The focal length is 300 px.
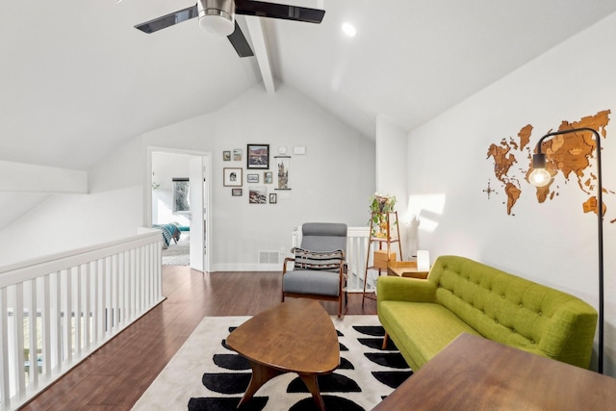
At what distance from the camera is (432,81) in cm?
272

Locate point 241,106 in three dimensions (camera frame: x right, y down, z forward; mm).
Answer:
(-1157, -1714, 5238)

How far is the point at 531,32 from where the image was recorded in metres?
1.75

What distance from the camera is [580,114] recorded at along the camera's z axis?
5.32 ft

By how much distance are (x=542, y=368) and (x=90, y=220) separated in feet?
17.0

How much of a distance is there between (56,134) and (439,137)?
397cm

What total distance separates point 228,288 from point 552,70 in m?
4.09

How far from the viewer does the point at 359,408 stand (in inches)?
70.7

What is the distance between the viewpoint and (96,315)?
2.61m

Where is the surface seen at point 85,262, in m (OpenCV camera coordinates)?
(-1.78, 0.45, 2.43)

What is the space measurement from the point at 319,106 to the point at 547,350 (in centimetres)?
468

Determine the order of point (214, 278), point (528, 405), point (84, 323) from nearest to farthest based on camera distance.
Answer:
point (528, 405), point (84, 323), point (214, 278)

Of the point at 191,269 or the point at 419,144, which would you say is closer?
the point at 419,144

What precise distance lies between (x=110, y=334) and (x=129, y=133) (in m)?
2.60

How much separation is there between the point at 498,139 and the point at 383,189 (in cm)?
193

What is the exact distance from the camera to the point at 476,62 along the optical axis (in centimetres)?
222

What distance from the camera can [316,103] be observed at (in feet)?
17.3

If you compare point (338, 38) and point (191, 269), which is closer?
point (338, 38)

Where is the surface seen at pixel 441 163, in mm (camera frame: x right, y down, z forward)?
(1400, -445, 3182)

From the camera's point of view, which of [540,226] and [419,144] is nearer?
[540,226]

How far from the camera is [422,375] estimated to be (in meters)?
1.03

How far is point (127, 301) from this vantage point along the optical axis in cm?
305

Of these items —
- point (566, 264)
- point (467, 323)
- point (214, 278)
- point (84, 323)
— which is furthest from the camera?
point (214, 278)
